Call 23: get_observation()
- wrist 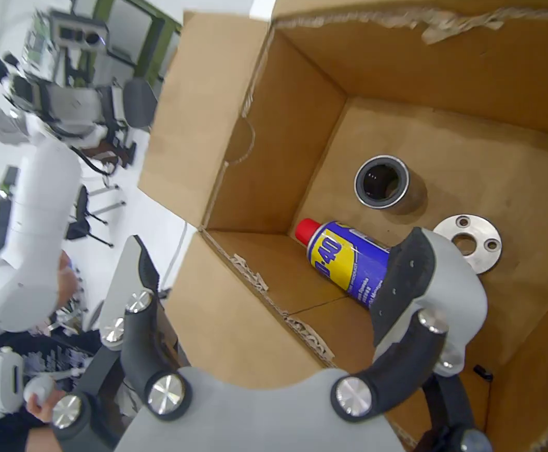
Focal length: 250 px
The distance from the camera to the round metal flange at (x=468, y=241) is 211mm.
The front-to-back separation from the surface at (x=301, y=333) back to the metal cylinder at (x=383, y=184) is 62mm.
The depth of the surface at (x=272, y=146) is 275mm.
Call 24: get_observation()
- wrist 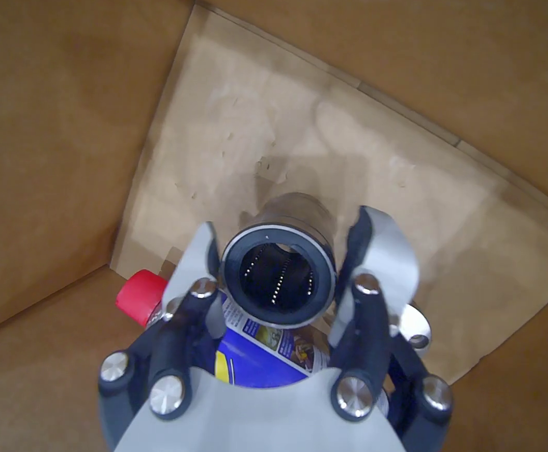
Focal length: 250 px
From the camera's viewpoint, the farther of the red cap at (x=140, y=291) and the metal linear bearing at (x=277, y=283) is the red cap.
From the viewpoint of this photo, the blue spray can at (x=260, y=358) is 142mm away.
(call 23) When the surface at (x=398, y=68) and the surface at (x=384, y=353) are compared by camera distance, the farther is the surface at (x=398, y=68).
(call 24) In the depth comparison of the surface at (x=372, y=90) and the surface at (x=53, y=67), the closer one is the surface at (x=53, y=67).
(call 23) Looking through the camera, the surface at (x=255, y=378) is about 205mm away.
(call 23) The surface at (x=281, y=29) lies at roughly 217mm from the camera.
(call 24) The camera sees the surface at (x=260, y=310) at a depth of 105mm.
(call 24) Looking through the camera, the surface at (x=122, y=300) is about 161mm away.
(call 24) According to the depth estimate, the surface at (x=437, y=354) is 168mm from the camera.
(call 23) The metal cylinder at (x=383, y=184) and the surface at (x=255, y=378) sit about 219mm from each other.
